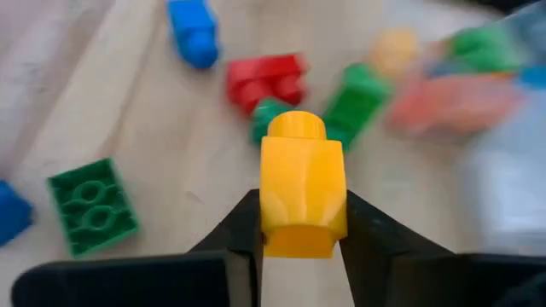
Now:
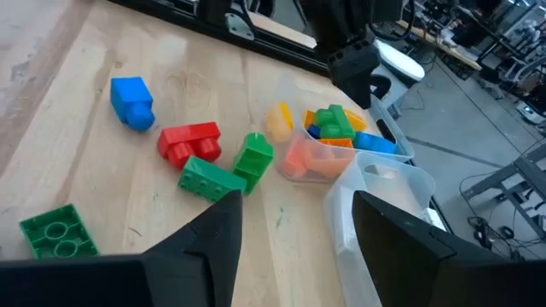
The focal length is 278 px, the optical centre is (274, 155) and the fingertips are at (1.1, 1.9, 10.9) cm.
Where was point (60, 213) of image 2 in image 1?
[96, 170]
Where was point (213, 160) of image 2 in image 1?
[298, 105]
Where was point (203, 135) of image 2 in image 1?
[283, 69]
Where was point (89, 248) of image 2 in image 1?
[127, 218]
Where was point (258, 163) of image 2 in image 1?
[361, 109]
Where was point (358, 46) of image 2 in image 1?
out of view
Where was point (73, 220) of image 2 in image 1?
[110, 179]
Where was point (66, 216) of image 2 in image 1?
[103, 173]
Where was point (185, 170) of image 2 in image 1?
[258, 119]
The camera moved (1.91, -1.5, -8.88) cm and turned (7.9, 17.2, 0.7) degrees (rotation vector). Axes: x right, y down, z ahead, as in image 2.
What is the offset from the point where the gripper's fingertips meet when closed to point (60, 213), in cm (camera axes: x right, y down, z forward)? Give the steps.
Match in image 1: (96, 170)
Lens distortion: small
With the camera's turn undone = (96, 170) rotated by (-7.9, -17.2, -0.7) degrees = (-61, 224)
Disparity in x = -61 - 60 = -121 px
Pixels from centre = -61 - 274 = -335 px
Depth = (focal length * move right - pixels from centre * move ahead) / disparity = (278 * 1.91 - (-335) * (-8.88)) / (-121) = (530.98 - 2974.8) / (-121) = -2443.82 / (-121) = 20.2 cm
Right of the camera ~ -15.8 cm
Down from the camera ~ 4.3 cm
Offset = (right, down, depth) - fingertips = (-15.8, 4.3, 20.2) - (1.1, 1.9, 10.9) = (-16.9, 2.4, 9.3) cm
Between the fingers? no
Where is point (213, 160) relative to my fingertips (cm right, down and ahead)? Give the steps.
Match in image 1: (298, 105)
Lens distortion: small
With the camera's turn undone = (298, 105) rotated by (-7.9, -17.2, -0.7) degrees = (213, 144)
Disparity in y = 144 - 160 = -16 px
Pixels from centre = 144 - 155 = -11 px
Depth = (focal length * move down - pixels from centre * move ahead) / disparity = (278 * (-1.5) - (-11) * (-8.88)) / (-16) = (-417 - 97.68) / (-16) = -514.68 / (-16) = 32.2 cm
Right of the camera = (x - centre x) * depth / focal length = (213 - 274) * 32.2 / 278 = -7.1 cm
Down from the camera = (y - centre y) * depth / focal length = (160 - 155) * 32.2 / 278 = 0.6 cm
Offset = (right, down, depth) - fingertips = (-7.1, 0.6, 32.2) - (1.1, 1.9, 10.9) = (-8.2, -1.3, 21.3) cm
Between the fingers? no
